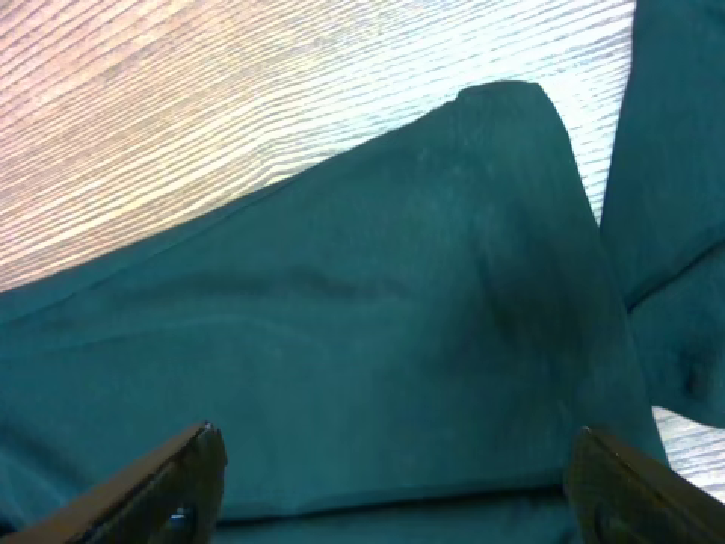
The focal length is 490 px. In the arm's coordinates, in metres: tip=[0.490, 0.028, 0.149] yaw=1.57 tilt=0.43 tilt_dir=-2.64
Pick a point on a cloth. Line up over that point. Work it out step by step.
Cloth: pixel (373, 318)
Going straight down, the gripper lands at: (462, 323)
Offset right in the image: about -0.046 m
Offset up in the image: about 0.000 m
Image right, in the arm's axes = (cos(yaw), sin(yaw)) = (cos(1.57), sin(1.57)) = (0.001, 1.000)
Image up, in the arm's axes = (-sin(yaw), cos(yaw)) = (-1.000, 0.001)
Move = offset right * image right + offset up * image up = -0.046 * (0.001, 1.000) + 0.000 * (-1.000, 0.001) = (0.000, -0.046) m
New position = tip + move = (0.490, 0.028) + (0.000, -0.046) = (0.490, -0.018) m
Length of the move = sqrt(0.000^2 + (-0.046)^2) = 0.046 m
Already lined up (within 0.02 m)? 0.046 >= 0.02, so no
